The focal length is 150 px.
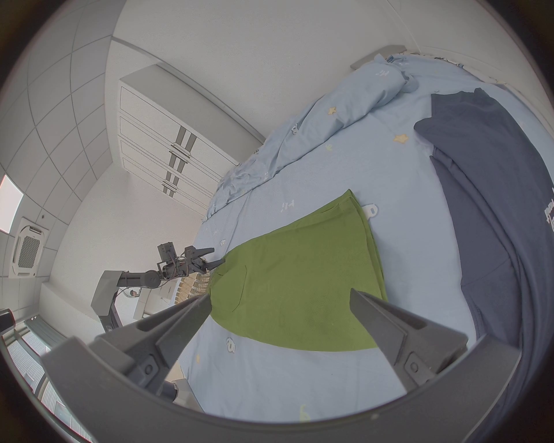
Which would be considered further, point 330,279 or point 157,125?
point 157,125

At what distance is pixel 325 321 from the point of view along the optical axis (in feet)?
0.555

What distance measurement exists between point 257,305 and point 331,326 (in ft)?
0.492

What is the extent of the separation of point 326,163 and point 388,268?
1.062ft

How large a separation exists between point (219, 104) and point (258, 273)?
1.763 meters

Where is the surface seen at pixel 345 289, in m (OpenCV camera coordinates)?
(0.086, 0.084, 0.167)

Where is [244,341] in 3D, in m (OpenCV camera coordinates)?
(-0.072, 0.271, 0.283)

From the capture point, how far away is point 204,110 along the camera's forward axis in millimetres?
1182

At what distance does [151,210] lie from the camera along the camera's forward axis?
91.33 inches

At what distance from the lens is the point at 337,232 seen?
0.245 meters

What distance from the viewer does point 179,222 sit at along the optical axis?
2.574 m

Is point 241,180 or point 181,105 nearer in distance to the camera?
point 241,180

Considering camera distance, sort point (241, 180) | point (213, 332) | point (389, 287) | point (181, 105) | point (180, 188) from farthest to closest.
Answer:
point (180, 188), point (181, 105), point (241, 180), point (213, 332), point (389, 287)

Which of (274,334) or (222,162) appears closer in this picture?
(274,334)

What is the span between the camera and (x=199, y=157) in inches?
53.26

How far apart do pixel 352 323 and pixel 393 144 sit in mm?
343

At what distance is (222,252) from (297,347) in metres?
0.509

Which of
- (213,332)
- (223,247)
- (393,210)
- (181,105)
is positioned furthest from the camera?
(181,105)

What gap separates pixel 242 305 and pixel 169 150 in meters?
1.762

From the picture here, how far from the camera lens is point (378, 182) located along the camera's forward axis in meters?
0.243

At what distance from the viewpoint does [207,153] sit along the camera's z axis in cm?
129.6

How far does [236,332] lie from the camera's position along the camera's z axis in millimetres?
278

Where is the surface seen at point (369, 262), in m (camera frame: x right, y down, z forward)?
(0.113, 0.048, 0.160)
